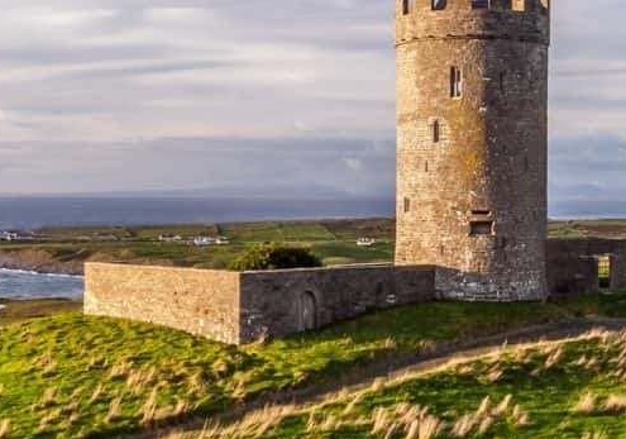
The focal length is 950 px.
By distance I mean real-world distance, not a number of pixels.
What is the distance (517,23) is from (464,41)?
198cm

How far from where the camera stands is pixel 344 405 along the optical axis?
2317 centimetres

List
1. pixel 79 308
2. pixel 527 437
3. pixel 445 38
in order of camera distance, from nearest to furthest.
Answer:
pixel 527 437, pixel 445 38, pixel 79 308

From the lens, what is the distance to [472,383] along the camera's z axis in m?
25.1

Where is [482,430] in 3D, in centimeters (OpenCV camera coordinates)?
(382, 476, 2209)

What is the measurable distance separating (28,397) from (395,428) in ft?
31.1

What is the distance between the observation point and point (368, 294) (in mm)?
30760

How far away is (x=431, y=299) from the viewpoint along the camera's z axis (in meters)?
32.7

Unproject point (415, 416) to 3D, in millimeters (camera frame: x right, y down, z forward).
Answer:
(2350, 4538, 22418)

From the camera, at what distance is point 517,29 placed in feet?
107

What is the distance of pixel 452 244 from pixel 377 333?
5407mm

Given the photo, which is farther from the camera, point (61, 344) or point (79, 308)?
point (79, 308)

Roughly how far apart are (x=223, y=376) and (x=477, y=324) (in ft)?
30.4

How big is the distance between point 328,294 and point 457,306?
16.1 ft

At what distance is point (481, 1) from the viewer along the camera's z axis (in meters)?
32.5

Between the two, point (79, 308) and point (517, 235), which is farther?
point (79, 308)

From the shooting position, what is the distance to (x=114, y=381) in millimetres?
25213

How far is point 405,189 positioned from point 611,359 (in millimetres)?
9684

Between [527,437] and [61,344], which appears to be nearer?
[527,437]

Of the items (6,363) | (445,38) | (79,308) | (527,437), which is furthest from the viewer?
(79,308)

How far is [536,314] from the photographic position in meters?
31.9

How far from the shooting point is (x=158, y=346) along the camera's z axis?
91.4ft

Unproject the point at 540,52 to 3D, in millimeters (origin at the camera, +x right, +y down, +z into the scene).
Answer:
(7992, -5888, 33509)
